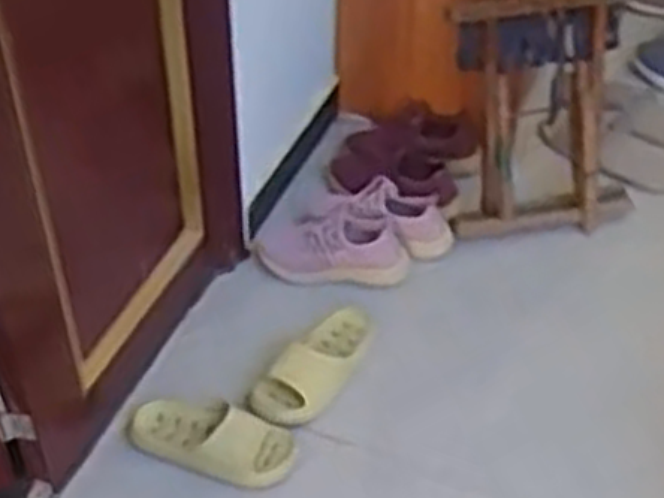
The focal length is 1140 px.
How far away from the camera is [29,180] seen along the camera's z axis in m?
1.579

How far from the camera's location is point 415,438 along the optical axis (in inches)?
64.14

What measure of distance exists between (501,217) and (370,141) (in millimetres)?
299

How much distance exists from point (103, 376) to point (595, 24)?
978 millimetres

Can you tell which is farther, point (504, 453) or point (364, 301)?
point (364, 301)

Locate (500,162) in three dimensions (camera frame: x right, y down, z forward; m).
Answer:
(0.289, -0.149, 1.956)

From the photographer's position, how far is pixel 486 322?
1.787 metres

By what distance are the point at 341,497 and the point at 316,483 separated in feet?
0.133

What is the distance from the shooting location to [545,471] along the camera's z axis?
1.603 m

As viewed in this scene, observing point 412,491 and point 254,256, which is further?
point 254,256

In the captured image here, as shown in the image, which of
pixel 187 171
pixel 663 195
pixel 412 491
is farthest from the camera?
pixel 663 195

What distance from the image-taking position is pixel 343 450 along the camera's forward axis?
1.621 meters

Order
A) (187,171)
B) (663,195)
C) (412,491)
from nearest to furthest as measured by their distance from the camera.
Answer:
(412,491) < (187,171) < (663,195)

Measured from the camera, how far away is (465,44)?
73.88 inches

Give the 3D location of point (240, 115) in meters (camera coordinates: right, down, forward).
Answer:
(-0.147, -0.213, 1.825)

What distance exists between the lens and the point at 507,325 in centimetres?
178.5

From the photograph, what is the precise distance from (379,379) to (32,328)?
512mm

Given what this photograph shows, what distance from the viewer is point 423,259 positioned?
1.895 meters

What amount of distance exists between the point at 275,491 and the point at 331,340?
27.1cm

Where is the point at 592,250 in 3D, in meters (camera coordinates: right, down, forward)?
(0.440, 0.003, 1.914)

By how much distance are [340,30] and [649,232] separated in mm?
726

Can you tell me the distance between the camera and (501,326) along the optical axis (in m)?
1.778
